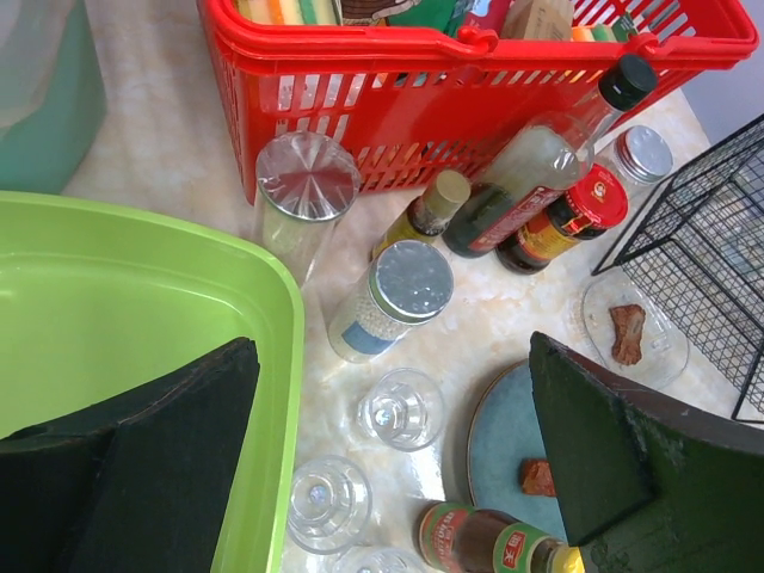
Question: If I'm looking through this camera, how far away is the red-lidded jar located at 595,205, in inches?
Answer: 16.2 in.

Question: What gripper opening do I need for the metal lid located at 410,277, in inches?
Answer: 2.2 in.

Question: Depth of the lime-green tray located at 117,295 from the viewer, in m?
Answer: 0.384 m.

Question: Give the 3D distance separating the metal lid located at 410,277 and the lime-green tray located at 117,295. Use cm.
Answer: 25.0 cm.

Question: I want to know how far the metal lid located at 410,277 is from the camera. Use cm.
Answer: 31.1 cm.

